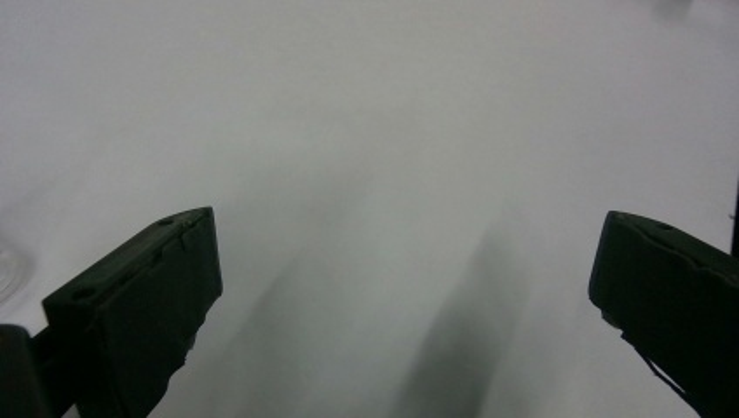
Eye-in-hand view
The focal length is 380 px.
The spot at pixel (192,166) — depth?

approximately 12.9 cm

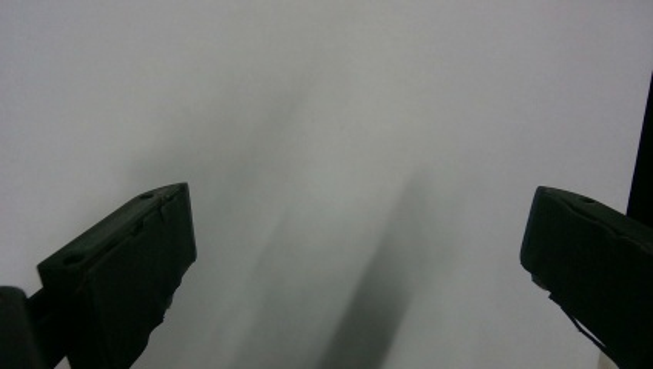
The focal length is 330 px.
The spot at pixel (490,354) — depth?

approximately 13.1 cm

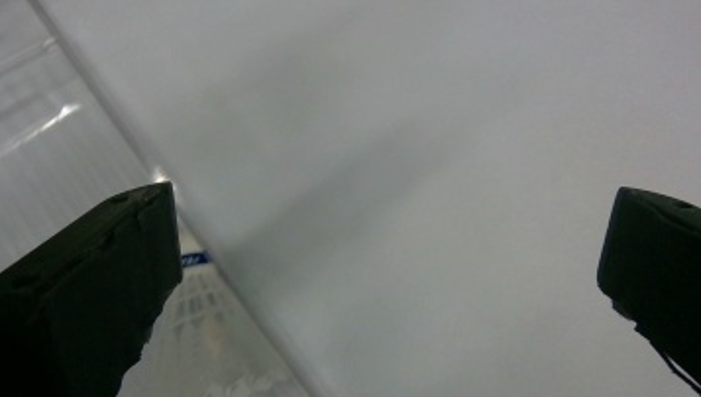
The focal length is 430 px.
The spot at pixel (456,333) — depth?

approximately 23.0 cm

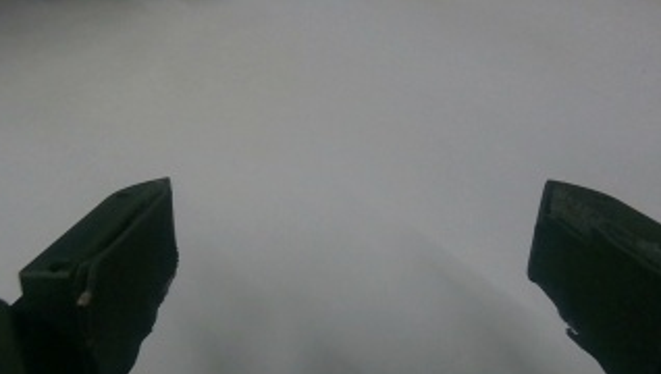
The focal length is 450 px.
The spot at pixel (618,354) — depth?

approximately 7.6 cm

